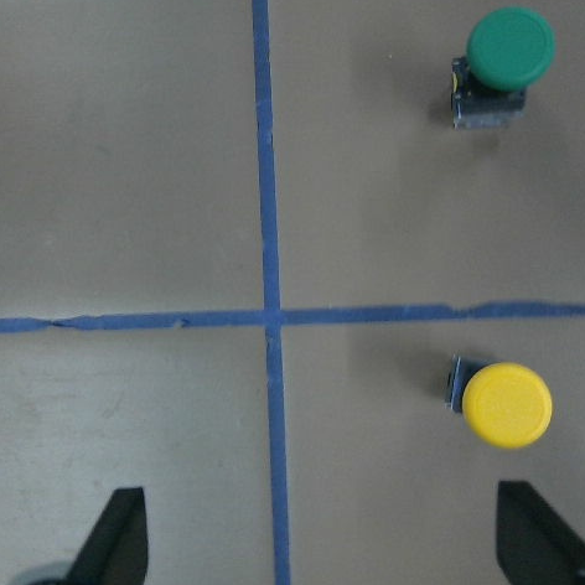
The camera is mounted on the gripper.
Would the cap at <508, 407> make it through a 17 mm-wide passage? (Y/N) N
